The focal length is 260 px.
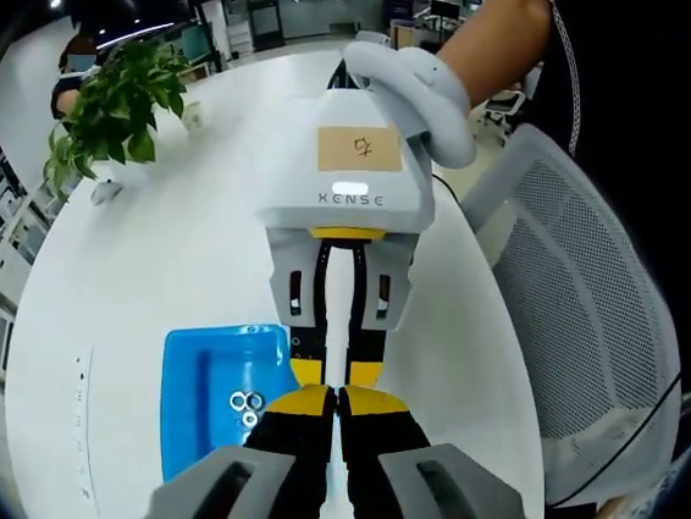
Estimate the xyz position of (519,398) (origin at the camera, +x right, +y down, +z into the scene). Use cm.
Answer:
(18.2, 14.0, 19.2)

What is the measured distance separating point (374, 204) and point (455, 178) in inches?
66.68

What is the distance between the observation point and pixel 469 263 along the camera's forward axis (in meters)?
0.289

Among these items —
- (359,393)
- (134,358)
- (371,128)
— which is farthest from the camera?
(134,358)

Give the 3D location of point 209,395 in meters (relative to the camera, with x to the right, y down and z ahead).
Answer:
(-0.136, 0.136, 0.207)

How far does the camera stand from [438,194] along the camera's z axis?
1.176ft

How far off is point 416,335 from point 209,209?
34.8cm

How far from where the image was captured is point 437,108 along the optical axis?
0.069 m

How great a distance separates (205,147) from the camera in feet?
1.625

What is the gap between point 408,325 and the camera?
249 millimetres

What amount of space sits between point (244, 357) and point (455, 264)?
0.257 metres

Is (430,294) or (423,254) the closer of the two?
(430,294)

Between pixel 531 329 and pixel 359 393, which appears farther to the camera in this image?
pixel 531 329

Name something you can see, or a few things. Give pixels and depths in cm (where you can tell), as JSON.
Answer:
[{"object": "mesh chair", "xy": [586, 318]}, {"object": "container", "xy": [202, 379], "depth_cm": 21.5}]

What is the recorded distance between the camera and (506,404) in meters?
0.191

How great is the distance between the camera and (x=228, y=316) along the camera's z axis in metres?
0.260

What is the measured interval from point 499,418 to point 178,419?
1.006 feet

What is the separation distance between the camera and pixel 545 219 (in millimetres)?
244
